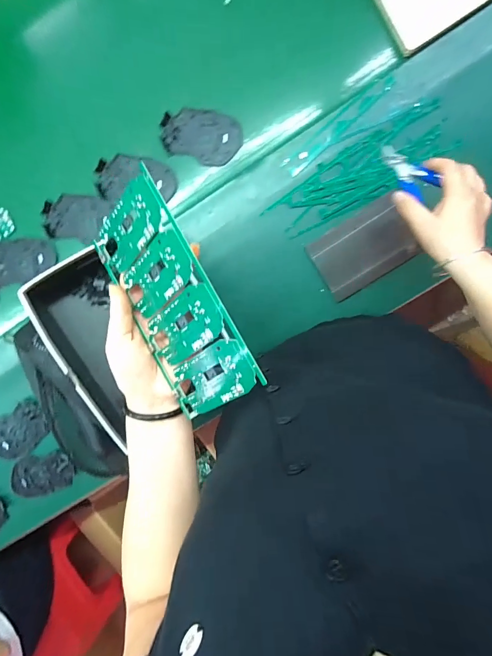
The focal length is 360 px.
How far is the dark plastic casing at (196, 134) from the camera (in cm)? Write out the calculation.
Opposite edges: (160, 121), (241, 147)
Physical size ~ 12.4 cm
Apparent size = sqrt((241 - 160)**2 + (147 - 121)**2) = 85 px
Distance = focal length * physical size / apparent size = 360 * 12.4 / 85 = 52.5 cm
